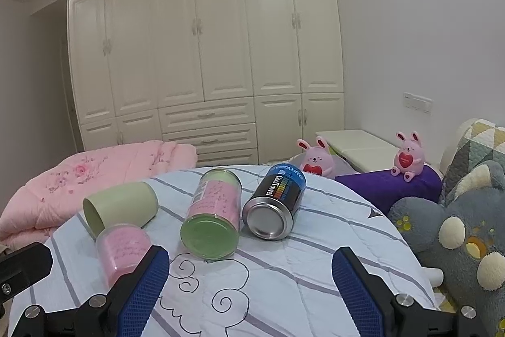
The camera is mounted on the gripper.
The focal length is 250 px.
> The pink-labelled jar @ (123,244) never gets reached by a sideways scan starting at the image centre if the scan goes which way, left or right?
right
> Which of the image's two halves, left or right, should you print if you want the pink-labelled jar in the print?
left
